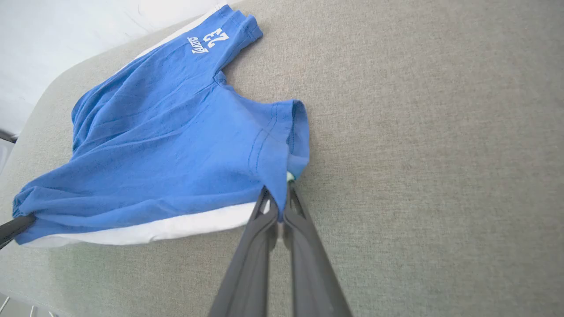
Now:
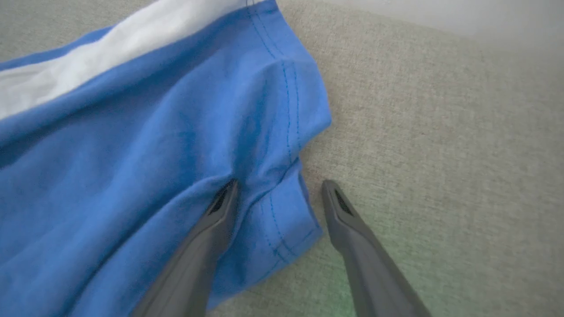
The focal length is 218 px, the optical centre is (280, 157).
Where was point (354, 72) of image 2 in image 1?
out of view
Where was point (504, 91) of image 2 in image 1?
out of view
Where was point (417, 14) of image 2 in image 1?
out of view
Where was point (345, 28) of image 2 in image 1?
out of view
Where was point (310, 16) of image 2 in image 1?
out of view
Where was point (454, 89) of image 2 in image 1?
out of view
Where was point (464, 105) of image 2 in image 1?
out of view
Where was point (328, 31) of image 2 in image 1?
out of view
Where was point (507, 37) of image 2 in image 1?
out of view
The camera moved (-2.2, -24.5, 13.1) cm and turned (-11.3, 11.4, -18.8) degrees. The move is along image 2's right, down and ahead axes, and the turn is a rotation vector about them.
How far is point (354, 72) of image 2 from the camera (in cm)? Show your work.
Same point in image 1: out of view, so can't triangulate
Depth ≈ 14.0 cm
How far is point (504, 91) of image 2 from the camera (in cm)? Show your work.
Same point in image 1: out of view, so can't triangulate
Depth ≈ 13.6 cm
